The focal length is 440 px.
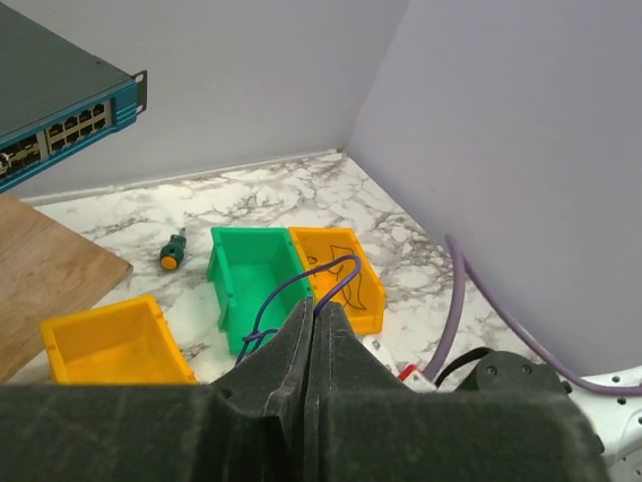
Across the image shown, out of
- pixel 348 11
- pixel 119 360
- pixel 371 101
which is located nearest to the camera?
pixel 119 360

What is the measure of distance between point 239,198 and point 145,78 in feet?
1.442

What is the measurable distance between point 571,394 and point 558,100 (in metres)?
0.571

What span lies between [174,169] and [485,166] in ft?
1.944

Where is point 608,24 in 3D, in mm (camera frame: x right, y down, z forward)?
(436, -328, 657)

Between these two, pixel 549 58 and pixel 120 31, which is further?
pixel 549 58

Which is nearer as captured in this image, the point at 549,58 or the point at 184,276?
the point at 184,276

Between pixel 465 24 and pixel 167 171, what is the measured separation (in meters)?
0.613

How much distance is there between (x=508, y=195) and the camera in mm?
838

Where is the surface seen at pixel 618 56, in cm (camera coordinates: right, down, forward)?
(45.2, -28.1, 65.6)

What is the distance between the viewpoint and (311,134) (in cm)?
100.6

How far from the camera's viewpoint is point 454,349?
2.451 feet

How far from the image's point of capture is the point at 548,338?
84.3 centimetres

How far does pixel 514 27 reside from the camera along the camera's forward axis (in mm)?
757

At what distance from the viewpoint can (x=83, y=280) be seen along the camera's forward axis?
0.602 m

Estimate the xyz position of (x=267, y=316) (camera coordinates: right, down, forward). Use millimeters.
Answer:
(-80, 113, 666)

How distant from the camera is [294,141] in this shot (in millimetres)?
989

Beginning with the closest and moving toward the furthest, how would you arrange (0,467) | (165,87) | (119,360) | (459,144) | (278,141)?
(0,467) < (119,360) < (165,87) < (459,144) < (278,141)

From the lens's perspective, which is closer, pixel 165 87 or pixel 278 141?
pixel 165 87

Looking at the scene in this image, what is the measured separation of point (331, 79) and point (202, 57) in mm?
299

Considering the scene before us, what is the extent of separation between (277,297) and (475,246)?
457 millimetres

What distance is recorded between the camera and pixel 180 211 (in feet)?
2.525

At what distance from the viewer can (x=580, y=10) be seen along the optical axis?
0.681m
